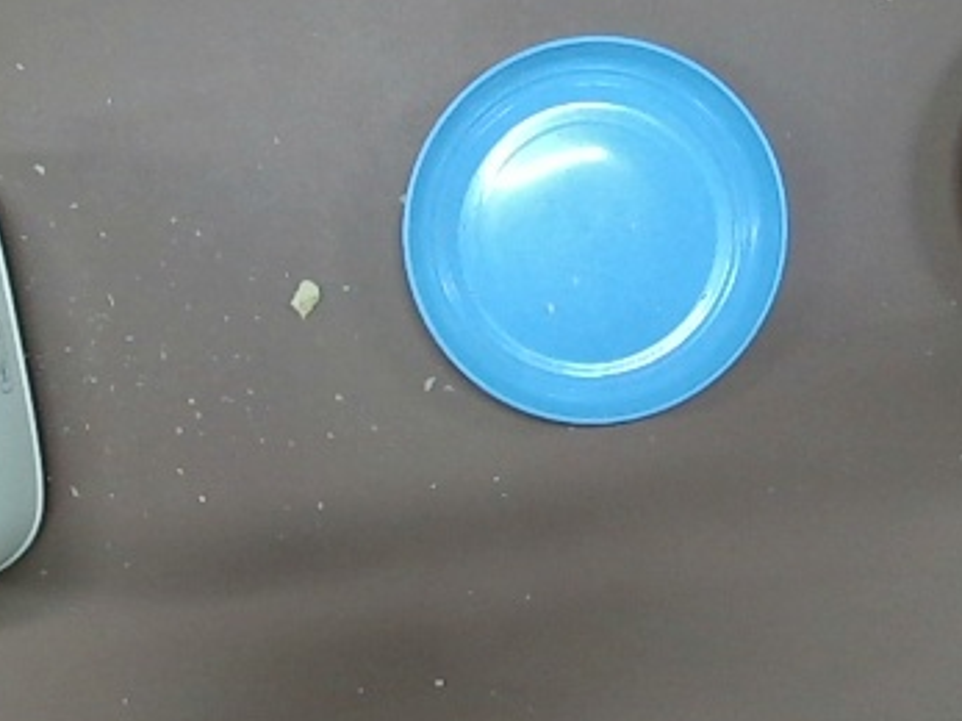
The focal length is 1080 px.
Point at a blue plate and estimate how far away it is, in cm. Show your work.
Pixel: (597, 223)
Edge pixels: (594, 37), (594, 422)
Size in the image = 422 - 37 = 385 px
Physical size: about 20.0 cm
Depth = focal length * physical size / size in the image = 1080 * 20.0 / 385 = 56.1 cm
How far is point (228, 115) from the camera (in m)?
0.572
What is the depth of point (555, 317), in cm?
57.4
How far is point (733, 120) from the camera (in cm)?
55.2
